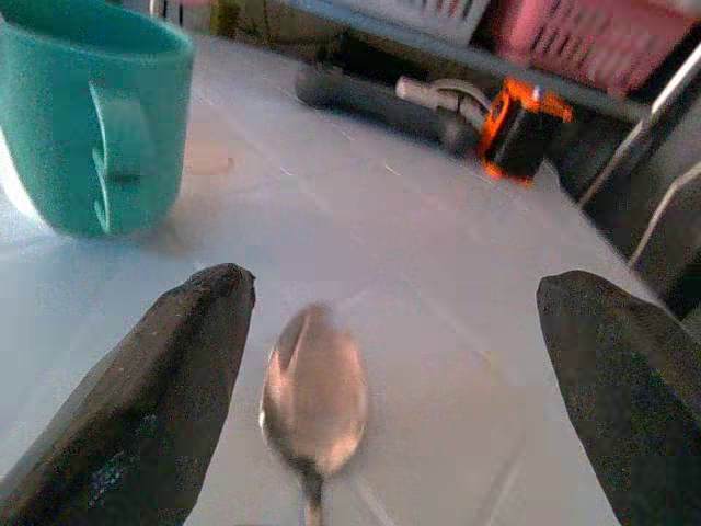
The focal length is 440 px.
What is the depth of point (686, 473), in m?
0.06
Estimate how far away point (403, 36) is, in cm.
59.7
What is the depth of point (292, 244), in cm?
26.4
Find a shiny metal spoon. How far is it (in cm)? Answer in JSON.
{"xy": [314, 395], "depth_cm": 16.9}
